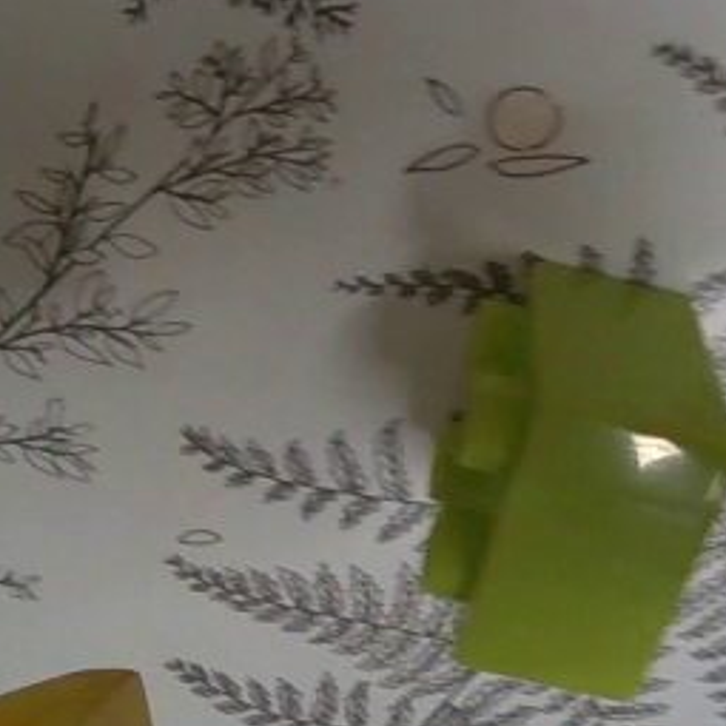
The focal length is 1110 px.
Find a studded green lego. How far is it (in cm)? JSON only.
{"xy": [587, 462], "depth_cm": 9.8}
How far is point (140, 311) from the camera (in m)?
0.128
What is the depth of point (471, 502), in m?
0.105
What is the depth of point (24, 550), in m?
0.144
